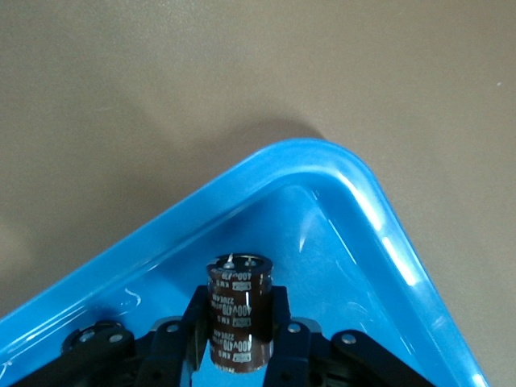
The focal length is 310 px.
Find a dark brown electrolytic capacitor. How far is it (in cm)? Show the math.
Location: (240, 310)
Opposite edges: (211, 313), (272, 313)
Span in pixels = 272 - 211 = 61 px
True span ≈ 2.6 cm
Depth = focal length × true span / span in pixels = 310 × 2.6 / 61 = 13.2 cm
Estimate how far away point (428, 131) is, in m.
0.154
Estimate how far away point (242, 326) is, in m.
0.128
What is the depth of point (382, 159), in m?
0.157
